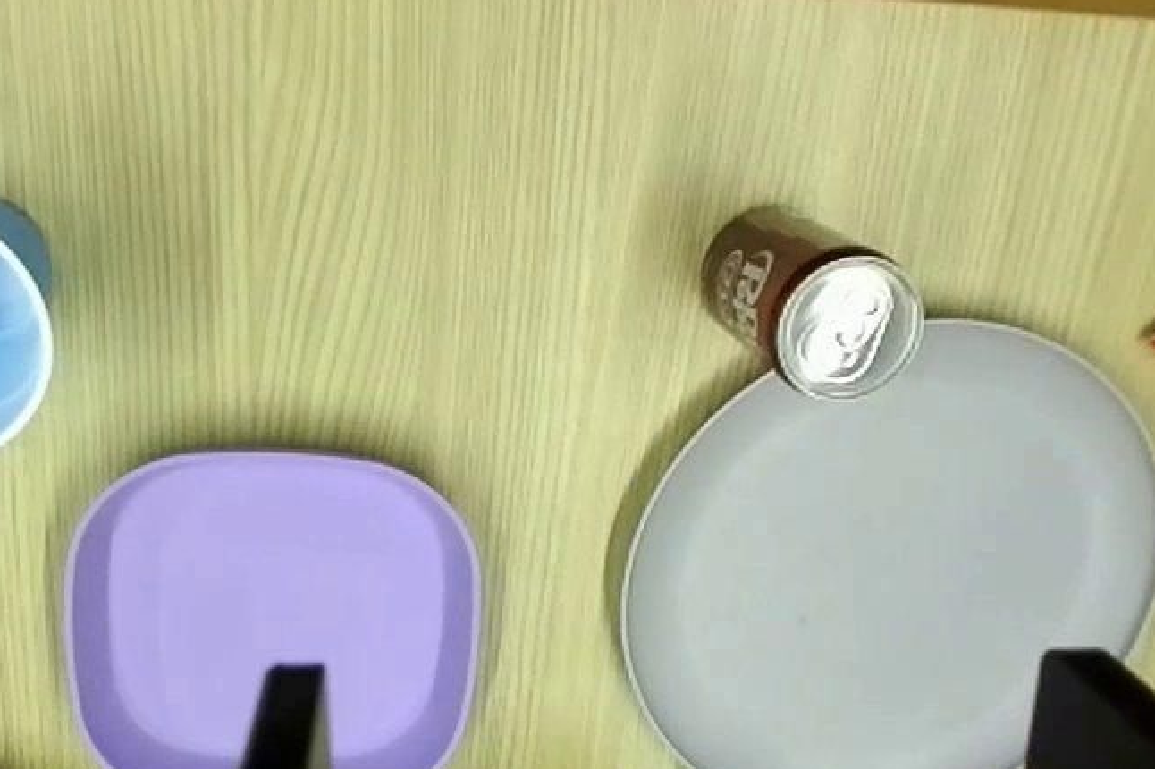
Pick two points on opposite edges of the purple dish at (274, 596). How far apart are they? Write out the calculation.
True span ≈ 18.9 cm
Opposite edges: (63, 613), (477, 642)
Apparent span = √((477 − 63)² + (642 − 613)²) = 415 px
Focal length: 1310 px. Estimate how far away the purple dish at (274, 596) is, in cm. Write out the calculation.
Depth = focal length × true span ÷ apparent span = 1310 × 18.9 ÷ 415 = 59.7 cm
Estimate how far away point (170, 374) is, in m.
0.563
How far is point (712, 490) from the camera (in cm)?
60.2
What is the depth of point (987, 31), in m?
0.529
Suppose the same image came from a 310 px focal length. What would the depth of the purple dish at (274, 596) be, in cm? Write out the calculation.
Depth = focal length × true span ÷ apparent span = 310 × 18.9 ÷ 415 = 14.1 cm
